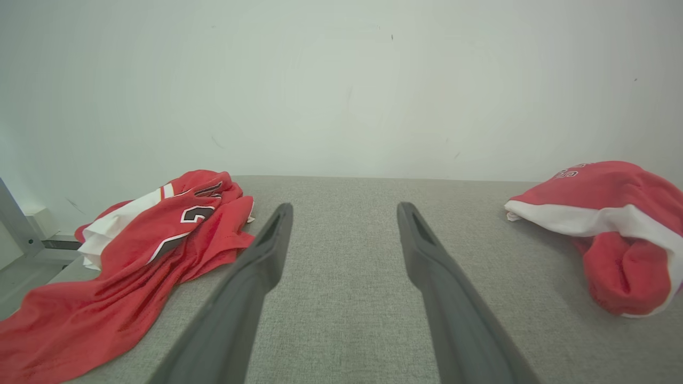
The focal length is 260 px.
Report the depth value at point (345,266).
roughly 10.7 inches
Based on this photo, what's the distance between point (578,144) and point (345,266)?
roughly 28.1 inches
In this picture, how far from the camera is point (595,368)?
roughly 7.3 inches
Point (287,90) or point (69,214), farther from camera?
point (69,214)
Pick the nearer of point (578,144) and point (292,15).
point (292,15)
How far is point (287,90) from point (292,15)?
roughly 5.8 inches
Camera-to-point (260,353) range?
roughly 7.8 inches
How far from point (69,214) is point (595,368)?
roughly 46.2 inches
